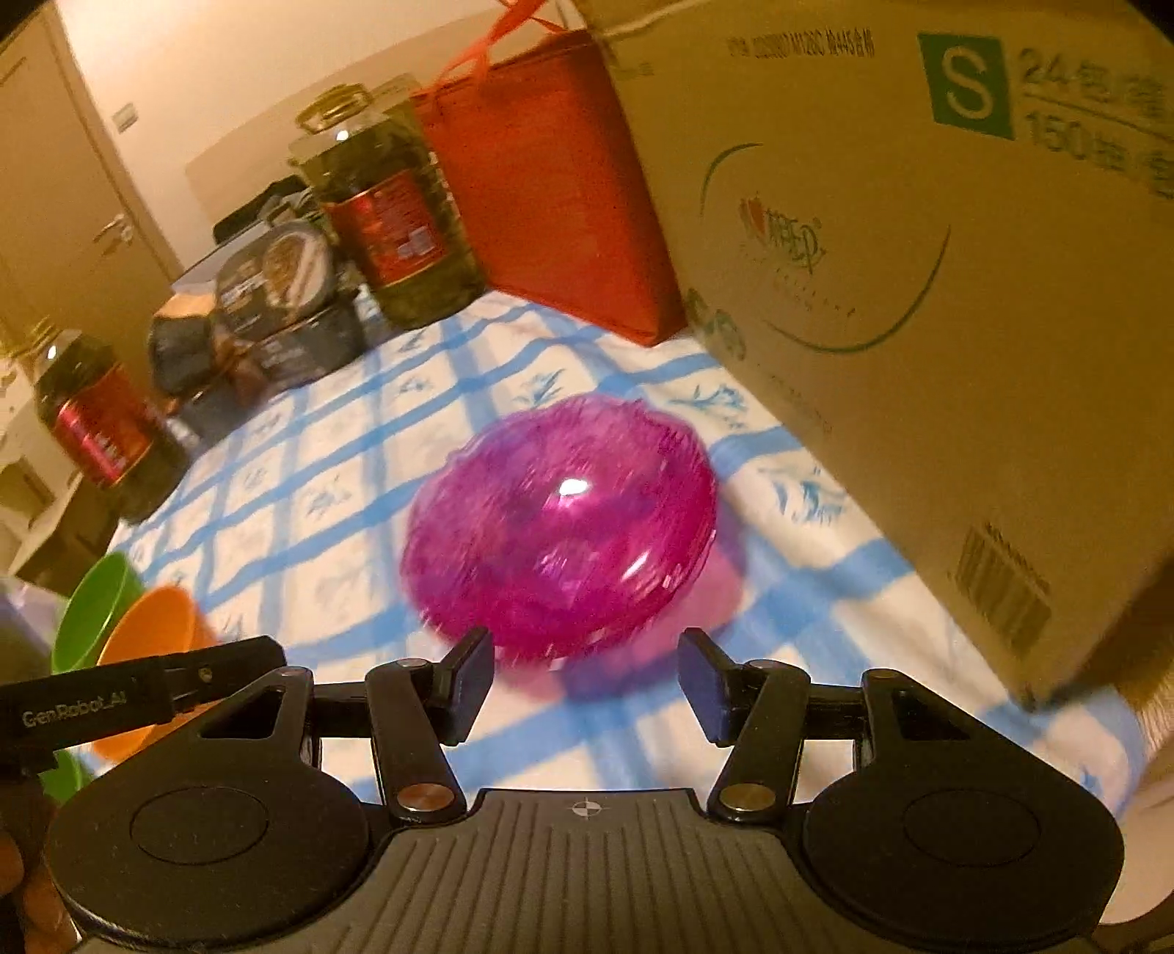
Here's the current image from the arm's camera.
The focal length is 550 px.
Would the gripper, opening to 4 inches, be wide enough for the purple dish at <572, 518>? no
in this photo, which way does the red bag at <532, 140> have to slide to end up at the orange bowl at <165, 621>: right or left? left
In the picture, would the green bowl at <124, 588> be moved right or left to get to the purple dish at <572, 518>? right
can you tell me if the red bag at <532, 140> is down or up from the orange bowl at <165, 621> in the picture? up
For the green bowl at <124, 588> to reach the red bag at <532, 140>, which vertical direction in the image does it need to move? up
